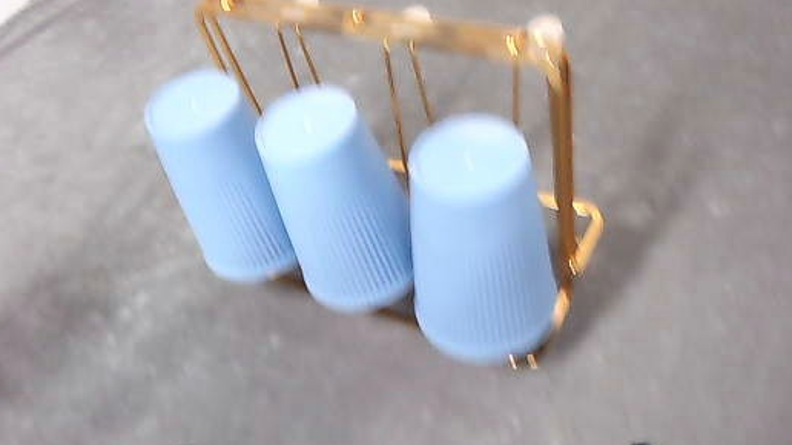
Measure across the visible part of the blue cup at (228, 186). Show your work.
Physical size ≈ 13.1 cm
Edge pixels: (182, 75), (266, 278)
Size in pixels = sqrt((266 - 182)^2 + (278 - 75)^2) = 220 px
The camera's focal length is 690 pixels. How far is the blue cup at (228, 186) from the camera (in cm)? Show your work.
Depth = focal length * physical size / size in pixels = 690 * 13.1 / 220 = 41.1 cm
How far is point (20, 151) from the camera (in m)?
0.673
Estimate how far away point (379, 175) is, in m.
0.379
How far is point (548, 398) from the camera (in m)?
0.405
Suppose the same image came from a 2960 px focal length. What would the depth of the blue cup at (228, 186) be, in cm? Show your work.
Depth = focal length * physical size / size in pixels = 2960 * 13.1 / 220 = 176.3 cm
